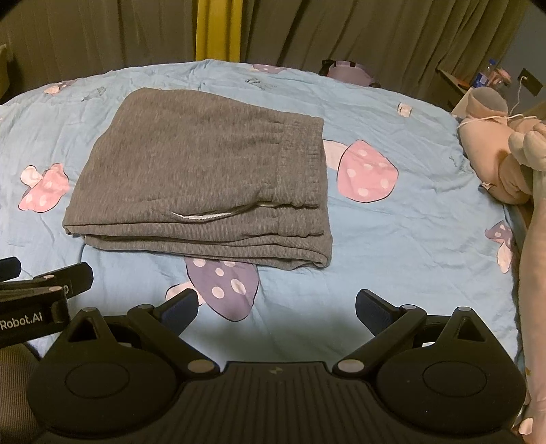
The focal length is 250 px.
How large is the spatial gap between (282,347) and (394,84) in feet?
4.614

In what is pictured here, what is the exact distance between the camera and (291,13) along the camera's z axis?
33.33 inches

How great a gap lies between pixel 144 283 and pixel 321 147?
0.252 meters

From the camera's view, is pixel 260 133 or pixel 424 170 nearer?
pixel 260 133

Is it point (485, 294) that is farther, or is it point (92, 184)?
point (485, 294)

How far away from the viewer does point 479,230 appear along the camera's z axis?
0.356 metres

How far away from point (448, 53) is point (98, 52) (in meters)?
1.859

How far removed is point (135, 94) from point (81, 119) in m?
0.177

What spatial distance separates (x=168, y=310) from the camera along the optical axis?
0.097 m

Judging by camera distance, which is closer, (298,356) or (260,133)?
(298,356)

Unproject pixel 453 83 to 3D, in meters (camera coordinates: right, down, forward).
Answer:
(0.864, -0.717, 0.852)

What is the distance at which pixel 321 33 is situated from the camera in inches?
36.78

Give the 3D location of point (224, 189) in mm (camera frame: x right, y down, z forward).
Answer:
(-48, -39, 234)

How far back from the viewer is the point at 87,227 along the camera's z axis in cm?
22.2

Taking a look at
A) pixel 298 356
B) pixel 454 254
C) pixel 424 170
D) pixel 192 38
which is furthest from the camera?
pixel 192 38

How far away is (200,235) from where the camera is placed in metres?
0.239

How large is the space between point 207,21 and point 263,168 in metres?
1.077

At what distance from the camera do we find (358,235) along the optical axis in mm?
314

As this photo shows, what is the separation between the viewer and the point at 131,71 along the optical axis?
1.486 ft

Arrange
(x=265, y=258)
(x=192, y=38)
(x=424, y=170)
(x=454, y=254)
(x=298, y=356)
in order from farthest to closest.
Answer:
(x=192, y=38)
(x=424, y=170)
(x=454, y=254)
(x=265, y=258)
(x=298, y=356)

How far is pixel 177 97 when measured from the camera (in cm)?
30.1

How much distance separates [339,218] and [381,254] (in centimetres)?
7.2

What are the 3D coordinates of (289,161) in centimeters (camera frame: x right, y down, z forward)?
(1.5, -7.4, 26.7)
